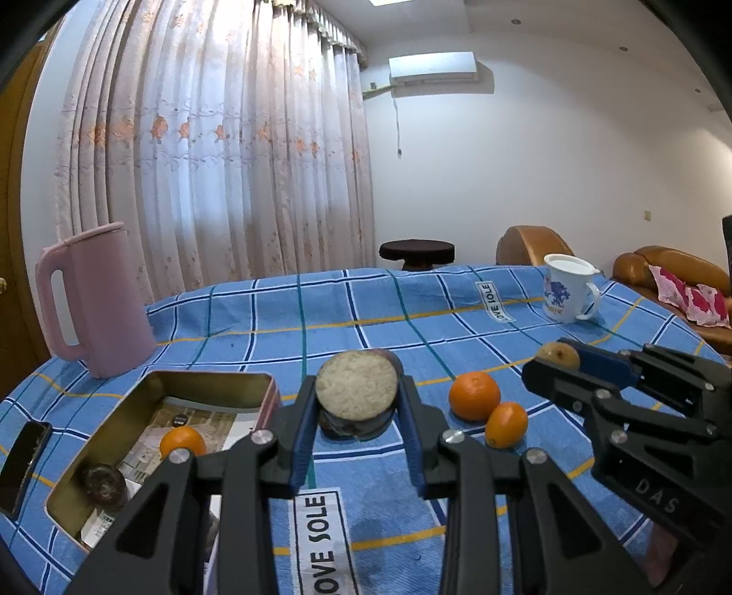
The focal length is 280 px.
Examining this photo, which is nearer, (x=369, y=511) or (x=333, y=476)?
(x=369, y=511)

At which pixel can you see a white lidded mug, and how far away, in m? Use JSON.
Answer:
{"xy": [568, 289], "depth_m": 0.362}

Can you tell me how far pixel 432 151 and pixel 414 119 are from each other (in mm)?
357

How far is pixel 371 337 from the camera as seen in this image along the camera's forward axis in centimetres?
37.7

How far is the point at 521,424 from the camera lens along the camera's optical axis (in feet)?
0.574

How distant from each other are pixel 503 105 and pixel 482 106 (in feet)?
0.679

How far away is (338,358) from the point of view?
4.55 inches

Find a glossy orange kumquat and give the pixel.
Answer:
[182, 442]

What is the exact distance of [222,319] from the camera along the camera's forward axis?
40.5 centimetres

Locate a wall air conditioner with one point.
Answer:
(433,68)

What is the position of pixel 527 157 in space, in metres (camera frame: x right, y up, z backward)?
(1.457, 1.286, -1.996)

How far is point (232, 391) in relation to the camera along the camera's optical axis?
22.9cm

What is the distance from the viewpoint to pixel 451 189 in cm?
235.5

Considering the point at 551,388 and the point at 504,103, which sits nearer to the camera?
the point at 551,388

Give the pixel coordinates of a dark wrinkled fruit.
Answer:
(104,486)

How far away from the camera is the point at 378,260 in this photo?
105.40 inches

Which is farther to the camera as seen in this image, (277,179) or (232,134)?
(277,179)

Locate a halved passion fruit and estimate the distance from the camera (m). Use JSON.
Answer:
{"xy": [356, 386], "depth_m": 0.106}

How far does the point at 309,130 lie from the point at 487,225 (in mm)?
1715

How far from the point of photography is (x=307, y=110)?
154.9 cm

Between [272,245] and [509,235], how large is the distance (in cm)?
141.7

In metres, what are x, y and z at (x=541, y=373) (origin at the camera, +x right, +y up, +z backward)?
(0.086, -0.036, -0.114)

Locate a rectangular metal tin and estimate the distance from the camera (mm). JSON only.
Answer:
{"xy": [211, 380], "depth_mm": 226}
